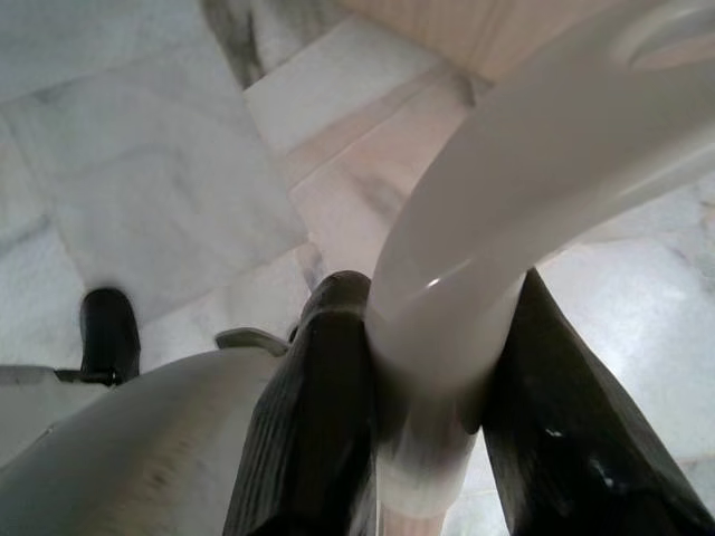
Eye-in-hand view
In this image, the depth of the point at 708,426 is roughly 63.9 centimetres.
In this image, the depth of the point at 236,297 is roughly 62.7 centimetres.
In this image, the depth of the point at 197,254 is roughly 62.3 centimetres.
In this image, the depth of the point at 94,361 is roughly 56.8 centimetres.
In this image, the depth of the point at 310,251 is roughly 62.9 centimetres.
